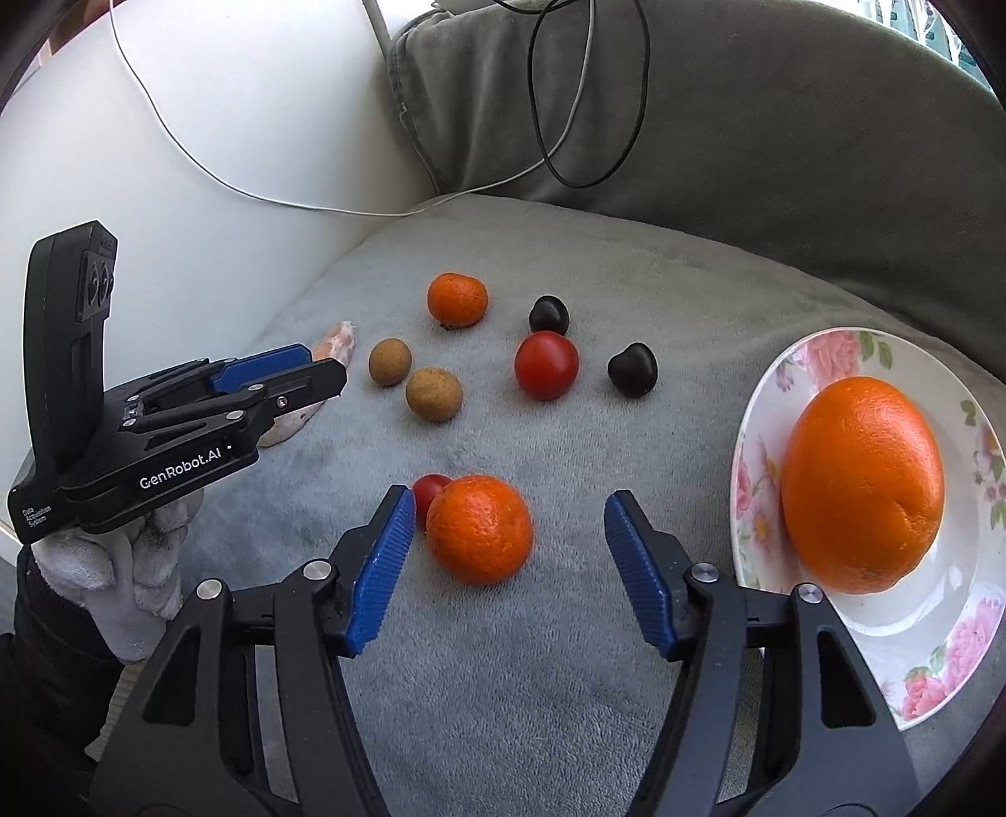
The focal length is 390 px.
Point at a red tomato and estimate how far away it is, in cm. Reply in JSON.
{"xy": [546, 364], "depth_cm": 17.6}
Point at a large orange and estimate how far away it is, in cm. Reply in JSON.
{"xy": [480, 534], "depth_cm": 12.1}
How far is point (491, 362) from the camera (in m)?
0.210
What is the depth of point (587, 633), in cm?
11.7
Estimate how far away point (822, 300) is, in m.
0.175
